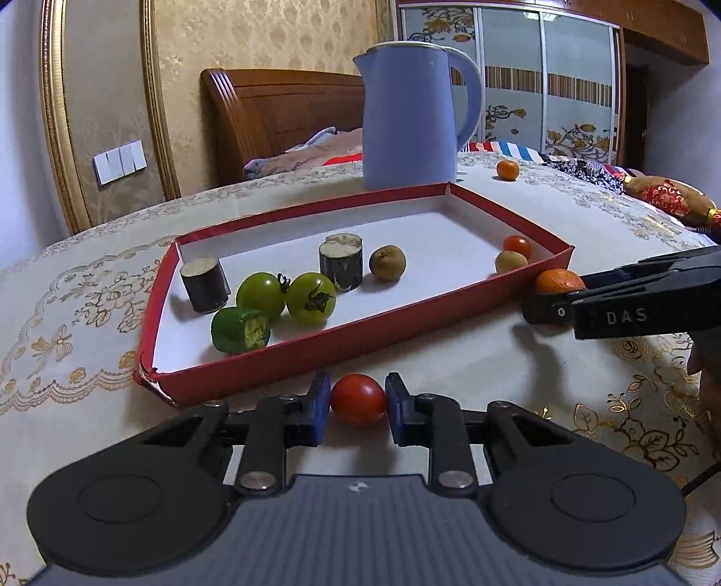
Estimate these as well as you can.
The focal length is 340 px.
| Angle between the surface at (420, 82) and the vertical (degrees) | 3° |
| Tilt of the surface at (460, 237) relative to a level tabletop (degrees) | 2° |
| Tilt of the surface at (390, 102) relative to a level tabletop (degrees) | 87° |
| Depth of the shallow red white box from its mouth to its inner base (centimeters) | 3.1 centimeters |
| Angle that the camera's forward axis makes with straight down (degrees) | 57° |
